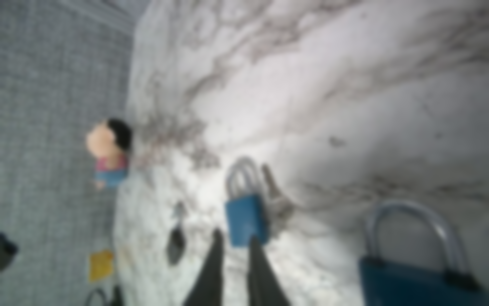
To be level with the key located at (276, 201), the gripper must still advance 1.3in.
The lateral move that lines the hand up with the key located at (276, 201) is 1.2in to the right.
